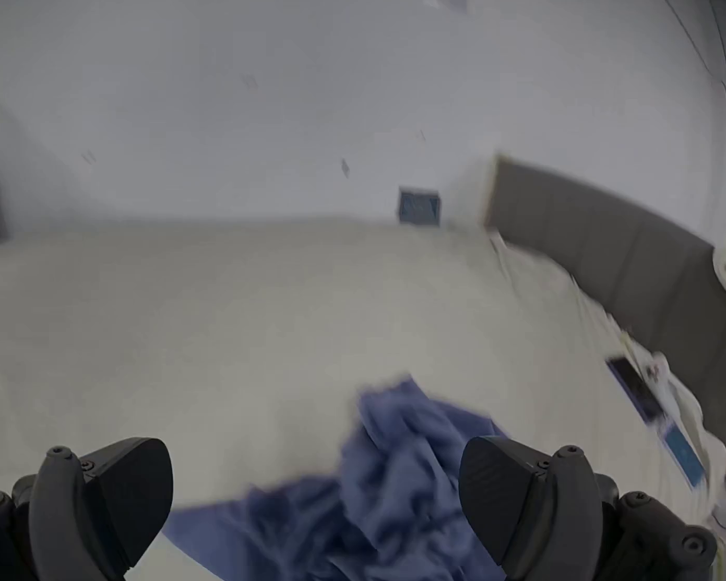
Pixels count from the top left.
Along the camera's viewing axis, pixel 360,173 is 102.9 centimeters out.
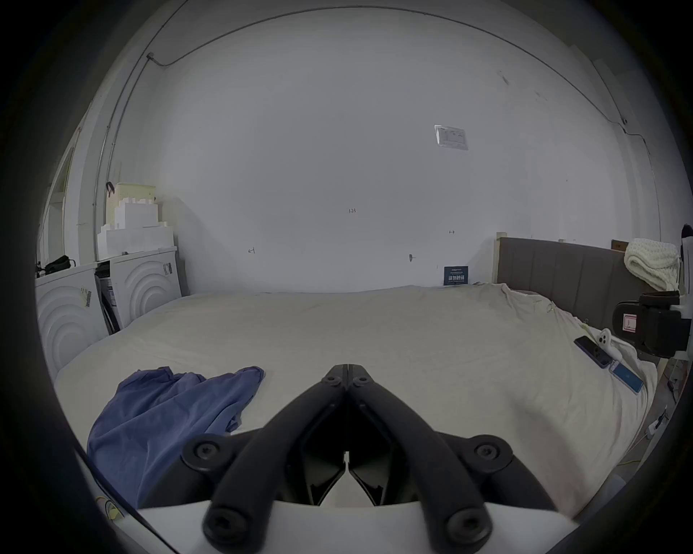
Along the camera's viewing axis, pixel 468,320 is 64.8 centimeters out.
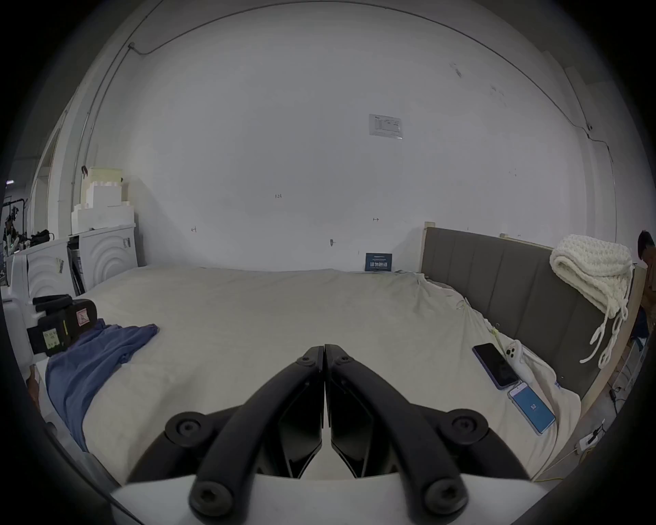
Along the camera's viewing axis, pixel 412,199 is 114.1 centimeters out.
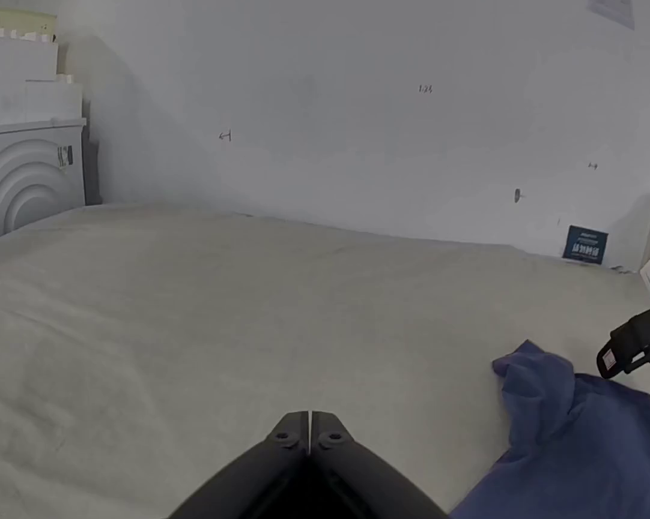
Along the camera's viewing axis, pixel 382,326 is 48.0 centimeters out.
